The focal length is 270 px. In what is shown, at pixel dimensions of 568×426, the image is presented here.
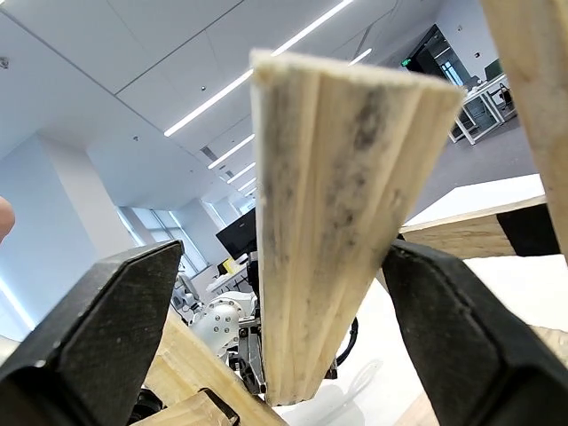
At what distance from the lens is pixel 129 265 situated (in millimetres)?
69

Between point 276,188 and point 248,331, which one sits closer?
point 276,188

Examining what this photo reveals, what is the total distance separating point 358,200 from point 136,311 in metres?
0.064

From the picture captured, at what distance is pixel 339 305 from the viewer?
9.1 centimetres

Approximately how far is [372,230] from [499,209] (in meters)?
0.106

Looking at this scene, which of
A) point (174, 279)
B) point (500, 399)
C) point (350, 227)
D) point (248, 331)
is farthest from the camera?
point (248, 331)

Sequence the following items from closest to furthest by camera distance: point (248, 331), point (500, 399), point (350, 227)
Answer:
point (500, 399) < point (350, 227) < point (248, 331)

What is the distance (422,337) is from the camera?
7.0cm

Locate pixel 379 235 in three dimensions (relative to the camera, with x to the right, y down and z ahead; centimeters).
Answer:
(2.7, 0.1, 7.4)

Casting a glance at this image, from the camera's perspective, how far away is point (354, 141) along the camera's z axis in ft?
0.183

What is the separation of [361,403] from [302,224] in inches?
11.52

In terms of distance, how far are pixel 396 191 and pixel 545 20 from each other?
0.153 ft

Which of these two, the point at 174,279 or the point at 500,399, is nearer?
the point at 500,399

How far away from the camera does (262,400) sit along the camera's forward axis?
0.195m

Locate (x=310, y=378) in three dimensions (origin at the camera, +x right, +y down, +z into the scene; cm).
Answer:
(1.5, 7.3, 13.4)

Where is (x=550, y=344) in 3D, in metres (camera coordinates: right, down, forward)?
(0.182, 0.077, 0.178)

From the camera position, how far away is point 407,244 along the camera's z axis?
0.081m

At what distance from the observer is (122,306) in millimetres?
65

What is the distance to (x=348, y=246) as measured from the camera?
2.89 inches

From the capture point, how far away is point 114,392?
6.2 centimetres

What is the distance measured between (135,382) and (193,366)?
136mm
